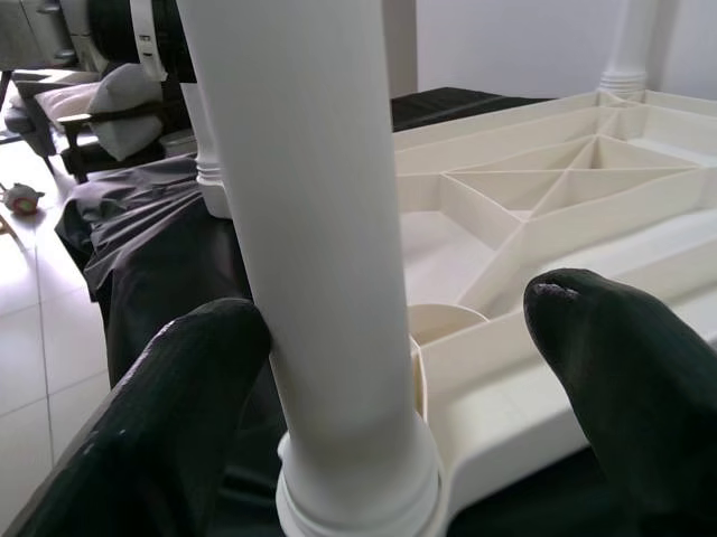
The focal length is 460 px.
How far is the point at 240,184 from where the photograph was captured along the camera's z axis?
0.263 feet

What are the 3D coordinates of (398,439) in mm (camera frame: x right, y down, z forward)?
(9, 41, 106)

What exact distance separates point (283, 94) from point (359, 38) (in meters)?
0.015

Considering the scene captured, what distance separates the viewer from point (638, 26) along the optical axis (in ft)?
1.657

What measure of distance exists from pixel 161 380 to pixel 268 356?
0.030 m

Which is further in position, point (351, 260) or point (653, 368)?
point (351, 260)

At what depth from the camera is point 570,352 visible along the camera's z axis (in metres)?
0.085

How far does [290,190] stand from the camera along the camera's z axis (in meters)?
0.081

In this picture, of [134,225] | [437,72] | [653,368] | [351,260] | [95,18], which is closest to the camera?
[653,368]

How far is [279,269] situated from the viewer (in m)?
0.087

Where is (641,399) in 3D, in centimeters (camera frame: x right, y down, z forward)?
(4.1, 2.0, 6.6)

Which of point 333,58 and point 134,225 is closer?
point 333,58

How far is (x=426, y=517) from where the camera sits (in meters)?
0.110

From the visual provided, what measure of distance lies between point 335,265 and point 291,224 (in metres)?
0.012

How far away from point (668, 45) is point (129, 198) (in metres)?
0.635

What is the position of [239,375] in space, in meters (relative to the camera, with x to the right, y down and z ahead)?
(-0.022, 0.020, 0.082)

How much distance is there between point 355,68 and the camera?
0.076 metres

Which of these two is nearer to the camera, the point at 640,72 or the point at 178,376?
the point at 178,376

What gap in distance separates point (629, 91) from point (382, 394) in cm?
59.4

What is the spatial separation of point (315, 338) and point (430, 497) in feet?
0.180

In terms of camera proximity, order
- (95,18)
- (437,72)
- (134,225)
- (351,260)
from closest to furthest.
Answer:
(351,260) < (95,18) < (134,225) < (437,72)

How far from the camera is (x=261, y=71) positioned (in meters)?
0.071

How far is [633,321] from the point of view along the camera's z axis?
2.79 inches
